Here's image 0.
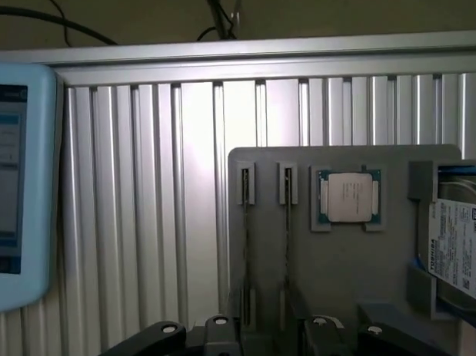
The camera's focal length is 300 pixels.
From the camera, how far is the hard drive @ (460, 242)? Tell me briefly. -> I'd say 20.6 centimetres.
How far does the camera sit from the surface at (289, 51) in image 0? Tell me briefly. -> Maybe 27.9 centimetres.
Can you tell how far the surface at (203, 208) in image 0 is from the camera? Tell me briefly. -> Around 28.9 centimetres.
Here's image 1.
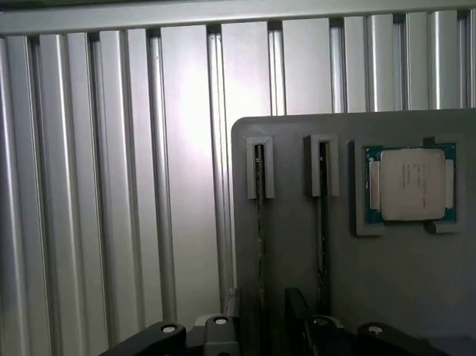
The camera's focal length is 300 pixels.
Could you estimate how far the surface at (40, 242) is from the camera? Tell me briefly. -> Approximately 20.6 centimetres.
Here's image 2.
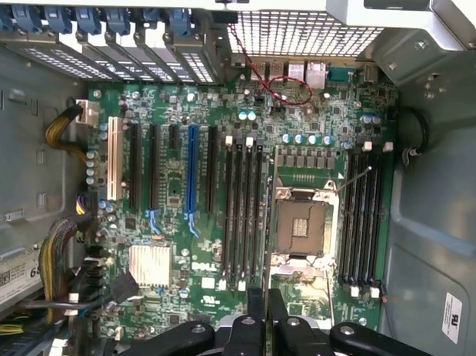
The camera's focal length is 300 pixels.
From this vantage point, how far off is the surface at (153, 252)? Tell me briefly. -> Its depth is about 32.2 centimetres.
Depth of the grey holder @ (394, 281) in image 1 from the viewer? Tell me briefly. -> 18.9 centimetres from the camera.
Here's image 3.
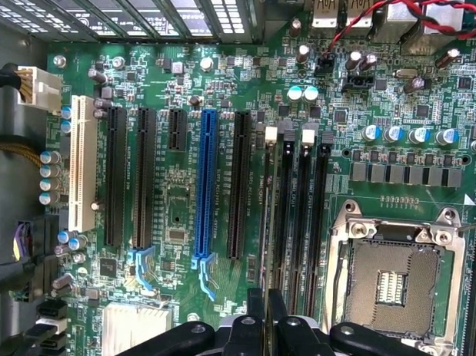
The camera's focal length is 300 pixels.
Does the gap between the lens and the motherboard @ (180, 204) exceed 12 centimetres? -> yes
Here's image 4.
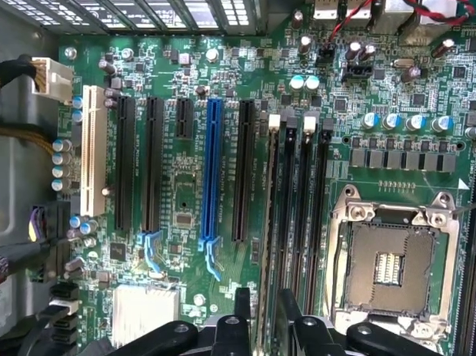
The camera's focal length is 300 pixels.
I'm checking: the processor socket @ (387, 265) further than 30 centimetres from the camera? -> no
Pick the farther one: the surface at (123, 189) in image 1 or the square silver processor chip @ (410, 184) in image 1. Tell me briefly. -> The surface at (123, 189) in image 1.
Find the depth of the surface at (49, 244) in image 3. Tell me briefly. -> The camera is 19.9 centimetres from the surface at (49, 244) in image 3.
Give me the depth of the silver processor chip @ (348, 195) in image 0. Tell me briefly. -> Roughly 25.7 centimetres.
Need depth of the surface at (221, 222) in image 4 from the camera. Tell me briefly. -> The depth is 20.4 centimetres.
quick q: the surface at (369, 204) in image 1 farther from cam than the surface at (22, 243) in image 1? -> no
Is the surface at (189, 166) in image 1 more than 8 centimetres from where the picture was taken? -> yes
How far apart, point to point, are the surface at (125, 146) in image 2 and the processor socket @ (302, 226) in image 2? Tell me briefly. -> Looks like 20.7 centimetres.
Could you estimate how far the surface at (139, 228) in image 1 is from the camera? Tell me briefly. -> Its depth is about 20.6 centimetres.
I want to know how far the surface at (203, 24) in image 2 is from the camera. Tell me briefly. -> 20.3 centimetres from the camera.
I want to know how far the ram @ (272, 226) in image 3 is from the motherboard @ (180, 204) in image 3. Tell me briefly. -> It comes to 6.1 centimetres.
